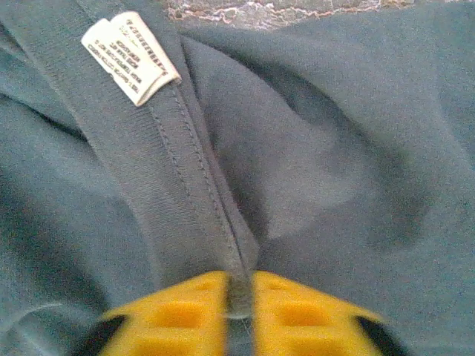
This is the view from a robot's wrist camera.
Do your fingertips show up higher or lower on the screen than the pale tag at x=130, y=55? Lower.
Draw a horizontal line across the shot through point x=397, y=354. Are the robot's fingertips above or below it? Above.
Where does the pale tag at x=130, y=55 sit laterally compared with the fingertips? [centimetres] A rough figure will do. 3 cm left.
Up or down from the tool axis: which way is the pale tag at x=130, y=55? Up.
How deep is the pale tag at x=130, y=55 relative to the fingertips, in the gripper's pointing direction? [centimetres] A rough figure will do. ~2 cm.
